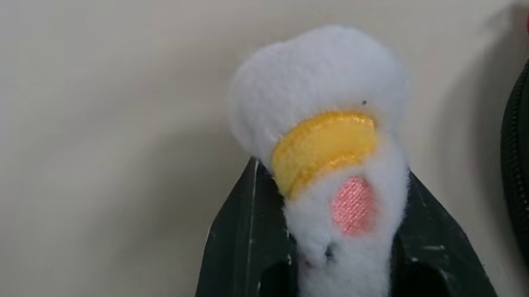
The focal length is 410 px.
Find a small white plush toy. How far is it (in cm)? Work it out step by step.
Pixel: (318, 100)
Endpoints: (296, 38), (389, 295)
Size in pixels = sqrt((389 - 296)^2 + (295 - 38)^2) = 273 px
Physical size ≈ 4.6 cm
Distance from the camera = focal length * physical size / size in pixels = 410 * 4.6 / 273 = 6.9 cm
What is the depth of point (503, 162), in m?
0.11
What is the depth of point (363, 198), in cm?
6.3
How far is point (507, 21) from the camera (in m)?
0.15
